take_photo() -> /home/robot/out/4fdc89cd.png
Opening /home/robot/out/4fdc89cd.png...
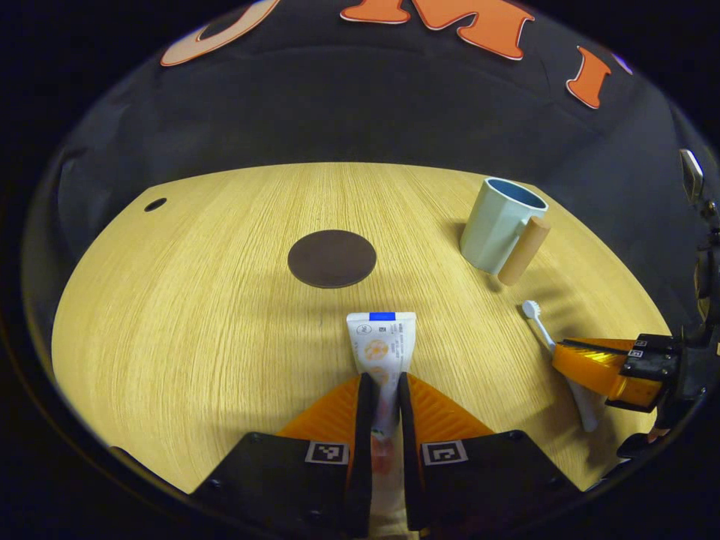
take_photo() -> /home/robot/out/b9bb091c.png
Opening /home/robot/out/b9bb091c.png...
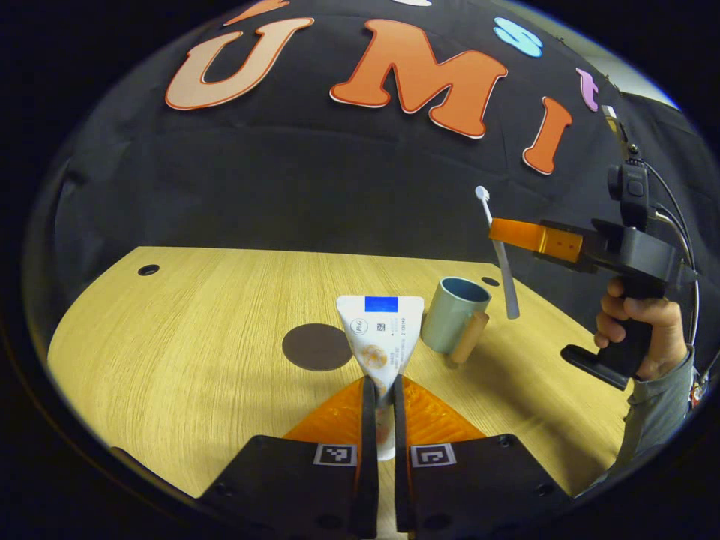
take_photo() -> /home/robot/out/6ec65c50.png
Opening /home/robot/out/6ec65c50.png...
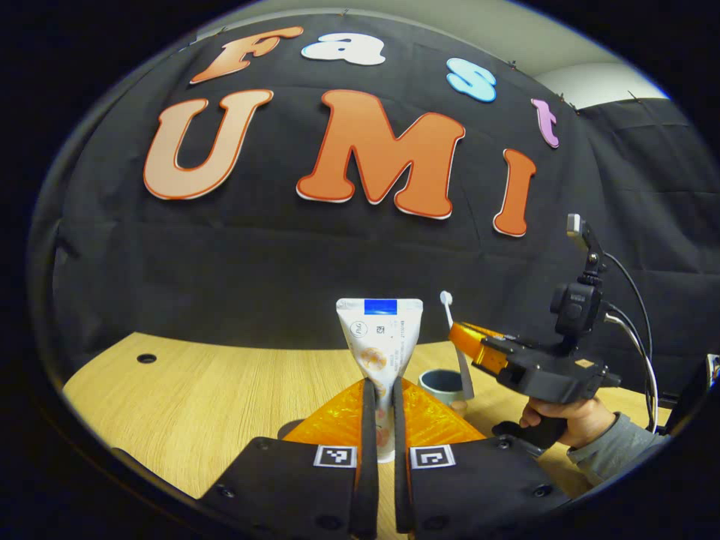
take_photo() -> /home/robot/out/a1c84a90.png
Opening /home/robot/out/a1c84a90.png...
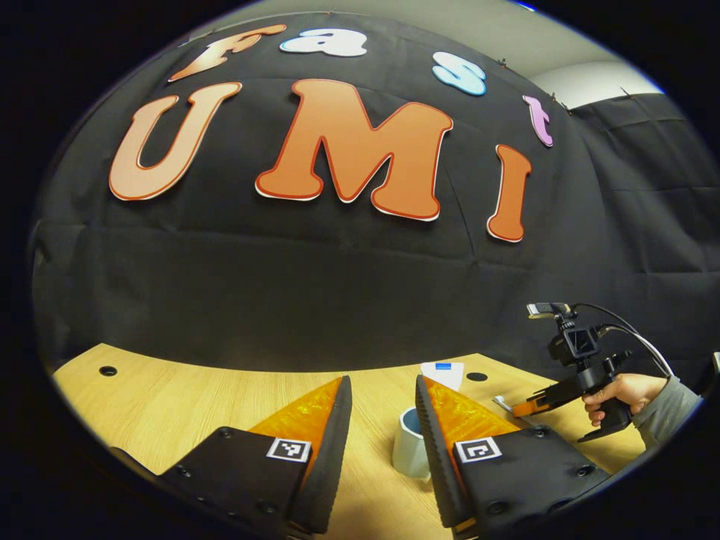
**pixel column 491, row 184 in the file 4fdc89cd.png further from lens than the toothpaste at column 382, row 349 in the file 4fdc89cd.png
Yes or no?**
Yes.

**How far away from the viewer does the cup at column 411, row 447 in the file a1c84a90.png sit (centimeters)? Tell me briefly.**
Around 18.9 cm.

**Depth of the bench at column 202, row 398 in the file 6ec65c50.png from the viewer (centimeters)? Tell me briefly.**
29.0 cm or so.

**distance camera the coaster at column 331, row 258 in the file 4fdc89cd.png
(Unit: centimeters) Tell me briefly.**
Approximately 25.0 cm.

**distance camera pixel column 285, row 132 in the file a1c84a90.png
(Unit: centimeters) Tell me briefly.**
It's about 35.9 cm away.

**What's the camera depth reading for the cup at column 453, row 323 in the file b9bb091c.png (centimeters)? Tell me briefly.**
Approximately 33.4 cm.

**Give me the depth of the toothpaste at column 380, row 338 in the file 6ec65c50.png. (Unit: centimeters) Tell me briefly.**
12.9 cm, roughly.

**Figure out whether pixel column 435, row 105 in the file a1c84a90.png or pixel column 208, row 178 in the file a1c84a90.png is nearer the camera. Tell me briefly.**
Should be pixel column 208, row 178 in the file a1c84a90.png.

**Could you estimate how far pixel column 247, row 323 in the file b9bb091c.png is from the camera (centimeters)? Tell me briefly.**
35.9 cm.

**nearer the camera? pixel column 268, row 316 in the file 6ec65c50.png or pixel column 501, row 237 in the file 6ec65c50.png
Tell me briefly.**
Pixel column 268, row 316 in the file 6ec65c50.png is the nearer one.

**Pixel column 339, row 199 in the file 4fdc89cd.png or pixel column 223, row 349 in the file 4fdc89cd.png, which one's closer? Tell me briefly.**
Pixel column 223, row 349 in the file 4fdc89cd.png is closest.

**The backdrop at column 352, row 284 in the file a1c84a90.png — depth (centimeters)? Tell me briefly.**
About 46.4 cm from the camera.

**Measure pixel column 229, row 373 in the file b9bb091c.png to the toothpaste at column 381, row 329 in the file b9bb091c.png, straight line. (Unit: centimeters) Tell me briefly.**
Around 26.4 cm, point to point.

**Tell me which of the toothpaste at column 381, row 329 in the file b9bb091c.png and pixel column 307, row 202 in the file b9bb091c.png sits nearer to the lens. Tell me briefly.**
The toothpaste at column 381, row 329 in the file b9bb091c.png sits closer.

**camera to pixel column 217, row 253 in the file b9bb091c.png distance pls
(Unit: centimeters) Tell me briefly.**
It's roughly 55.0 cm from the lens.

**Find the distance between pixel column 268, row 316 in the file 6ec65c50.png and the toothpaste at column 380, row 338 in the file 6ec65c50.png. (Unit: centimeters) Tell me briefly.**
Somewhere around 44.5 cm.

